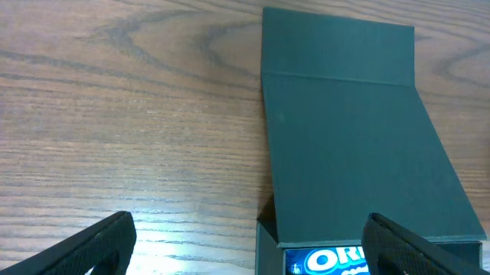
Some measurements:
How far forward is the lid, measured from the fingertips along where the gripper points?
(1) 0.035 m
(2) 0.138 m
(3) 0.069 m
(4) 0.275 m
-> 2
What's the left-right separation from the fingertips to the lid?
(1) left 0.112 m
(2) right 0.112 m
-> 2
